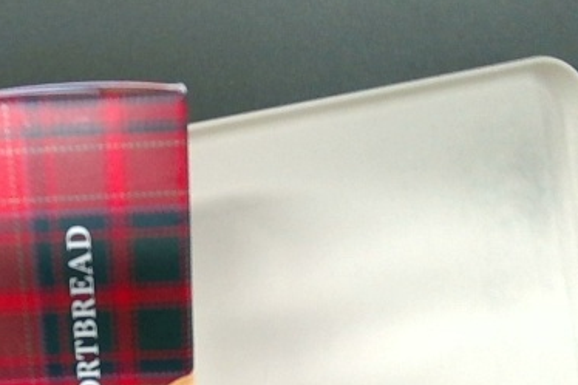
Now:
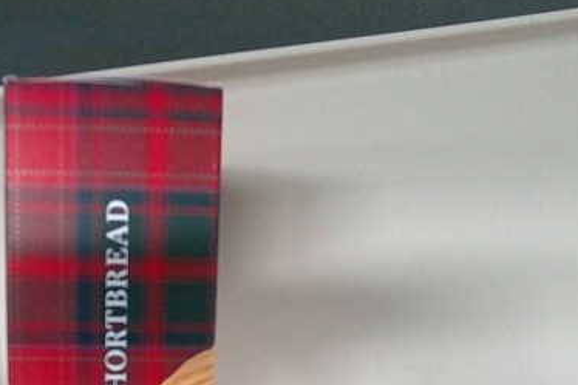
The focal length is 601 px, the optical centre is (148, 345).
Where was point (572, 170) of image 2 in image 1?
[358, 181]
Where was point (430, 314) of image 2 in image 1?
[283, 278]
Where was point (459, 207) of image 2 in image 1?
[293, 209]
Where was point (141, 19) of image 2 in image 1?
hidden
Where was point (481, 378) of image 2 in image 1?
[320, 315]
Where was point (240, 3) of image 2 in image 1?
hidden
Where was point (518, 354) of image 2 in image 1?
[341, 298]
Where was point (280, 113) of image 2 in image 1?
hidden
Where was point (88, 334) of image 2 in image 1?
moved
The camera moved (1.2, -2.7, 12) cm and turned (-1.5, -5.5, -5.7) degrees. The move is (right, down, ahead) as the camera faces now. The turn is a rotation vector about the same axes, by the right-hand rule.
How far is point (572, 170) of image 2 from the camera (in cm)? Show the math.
In image 1: (358, 181)
Lens distortion: small
Without the rotation = (358, 181) rotated by (1.5, 5.5, 5.7) degrees = (444, 183)
Shift in x = 444 - 572 = -128 px
Pixels from centre = 444 - 148 = 296 px
Depth = (focal length × move right - pixels from centre × move ahead) / shift = (601 × 1.2 - 296 × 12) / (-128) = (721.2 - 3552) / (-128) = -2830.8 / (-128) = 22.1 cm
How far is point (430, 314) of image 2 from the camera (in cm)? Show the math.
In image 1: (283, 278)
Lens distortion: small
Without the rotation = (283, 278) rotated by (1.5, 5.5, 5.7) degrees = (353, 277)
Shift in x = 353 - 430 = -77 px
Pixels from centre = 353 - 148 = 205 px
Depth = (focal length × move right - pixels from centre × move ahead) / shift = (601 × 1.2 - 205 × 12) / (-77) = (721.2 - 2460) / (-77) = -1738.8 / (-77) = 22.6 cm
